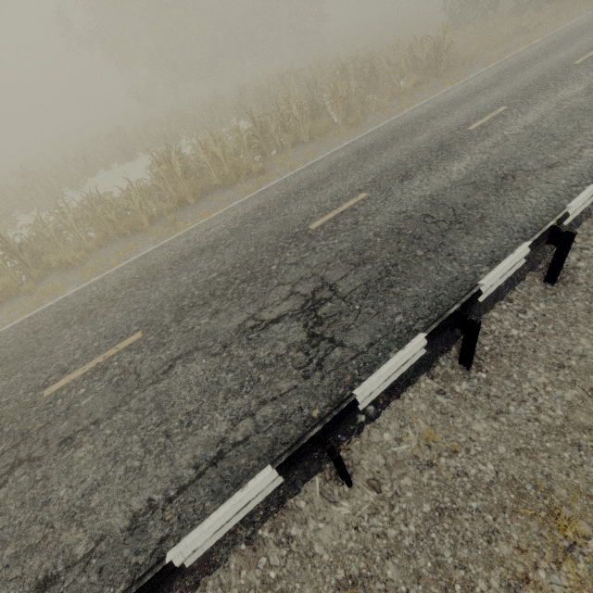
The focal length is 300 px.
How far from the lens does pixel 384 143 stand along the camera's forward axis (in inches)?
372

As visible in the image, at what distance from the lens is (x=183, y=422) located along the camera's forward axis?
400 cm

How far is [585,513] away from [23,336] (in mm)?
9589

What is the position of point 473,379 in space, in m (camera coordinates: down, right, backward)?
(1.02, 2.18, -3.65)

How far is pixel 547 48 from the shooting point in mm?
12508

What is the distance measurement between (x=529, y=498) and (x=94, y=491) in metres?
4.73

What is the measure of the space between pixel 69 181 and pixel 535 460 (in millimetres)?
23320

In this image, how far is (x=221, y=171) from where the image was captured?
10602 mm

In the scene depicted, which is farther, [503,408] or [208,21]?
[208,21]

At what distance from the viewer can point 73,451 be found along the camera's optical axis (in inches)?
160

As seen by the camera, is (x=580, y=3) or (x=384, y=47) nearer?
(x=580, y=3)

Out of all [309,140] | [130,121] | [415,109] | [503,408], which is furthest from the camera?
[130,121]

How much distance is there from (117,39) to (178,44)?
6.06 metres

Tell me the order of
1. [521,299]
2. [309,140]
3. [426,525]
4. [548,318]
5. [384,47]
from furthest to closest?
[384,47] → [309,140] → [521,299] → [548,318] → [426,525]

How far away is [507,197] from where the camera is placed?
5.77 metres

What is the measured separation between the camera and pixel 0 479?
13.2ft

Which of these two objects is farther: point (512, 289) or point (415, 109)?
point (415, 109)

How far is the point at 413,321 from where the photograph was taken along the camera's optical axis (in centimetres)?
428

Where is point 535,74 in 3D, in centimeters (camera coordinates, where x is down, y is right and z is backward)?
(-777, 835, -1038)

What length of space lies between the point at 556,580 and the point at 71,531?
4738 millimetres

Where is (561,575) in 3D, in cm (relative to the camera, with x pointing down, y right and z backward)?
(223, 211, -237)

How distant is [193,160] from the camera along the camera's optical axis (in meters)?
13.0
